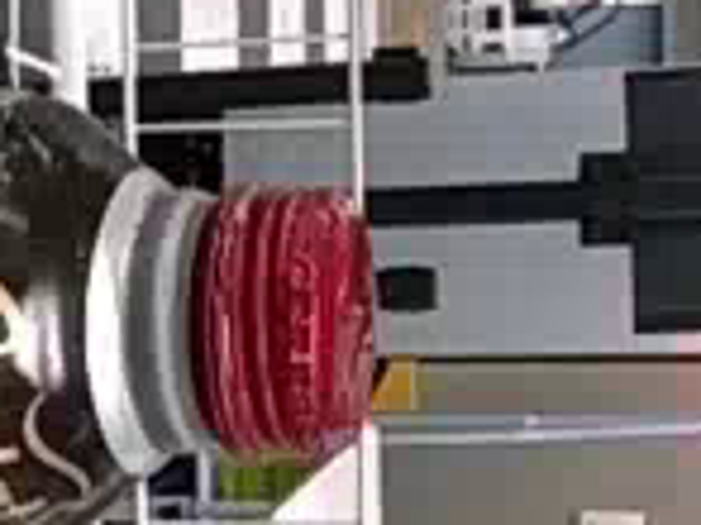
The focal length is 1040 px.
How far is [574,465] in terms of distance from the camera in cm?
194.7

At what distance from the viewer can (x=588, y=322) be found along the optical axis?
198.3 cm

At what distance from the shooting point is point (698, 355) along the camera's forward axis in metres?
1.923

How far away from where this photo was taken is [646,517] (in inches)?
75.00

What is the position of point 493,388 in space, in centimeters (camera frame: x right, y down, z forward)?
(28.0, 24.7, 199.4)

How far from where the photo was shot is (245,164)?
2.180 m

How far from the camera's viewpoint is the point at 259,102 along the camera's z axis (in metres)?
1.556

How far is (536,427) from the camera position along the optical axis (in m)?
1.796

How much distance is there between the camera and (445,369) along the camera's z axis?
6.624ft

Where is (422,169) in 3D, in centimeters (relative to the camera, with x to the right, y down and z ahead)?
(14.4, -18.3, 206.5)

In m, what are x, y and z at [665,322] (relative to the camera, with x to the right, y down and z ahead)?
(0.406, 0.077, 1.313)

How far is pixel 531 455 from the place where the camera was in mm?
1971
